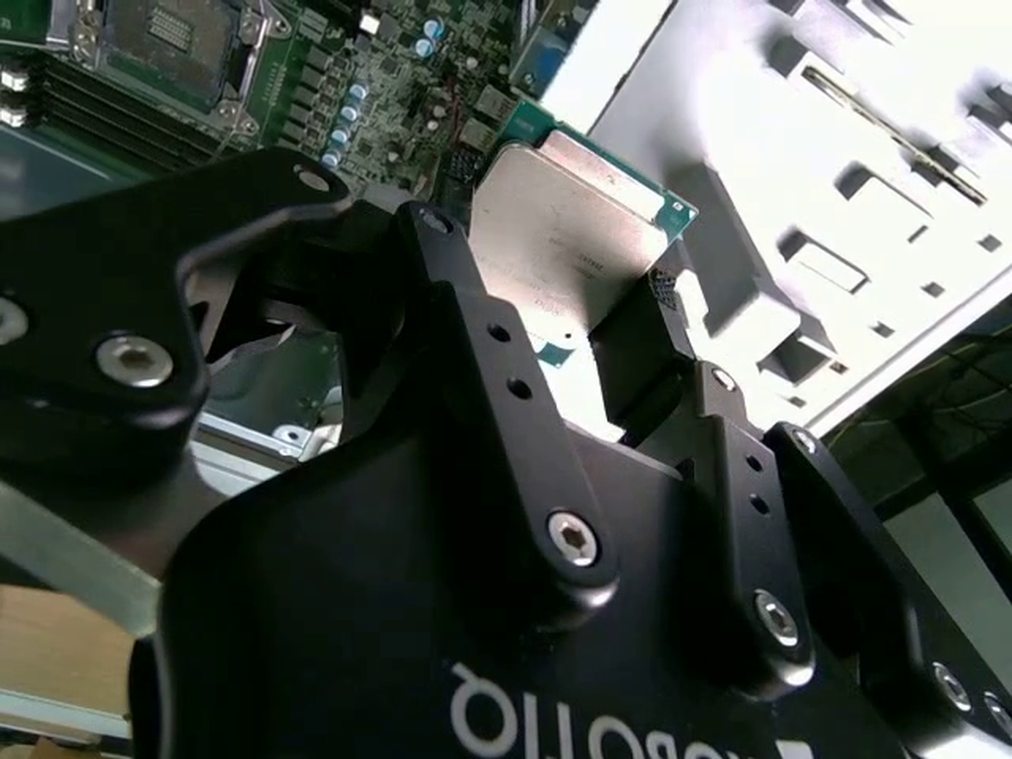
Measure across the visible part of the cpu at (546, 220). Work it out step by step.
Actual size ≈ 4.4 cm
Edge pixels: (488, 169), (625, 289)
Apparent size = √((625 - 488)² + (289 - 169)²) = 182 px
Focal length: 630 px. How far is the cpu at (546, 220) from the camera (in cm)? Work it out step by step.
Distance = focal length · actual size / apparent size = 630 · 4.4 / 182 = 15.2 cm
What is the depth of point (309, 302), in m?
0.109
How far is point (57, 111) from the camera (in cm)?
33.2
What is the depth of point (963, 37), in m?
0.310
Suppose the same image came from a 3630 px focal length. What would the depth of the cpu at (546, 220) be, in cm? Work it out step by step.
Distance = focal length · actual size / apparent size = 3630 · 4.4 / 182 = 87.8 cm
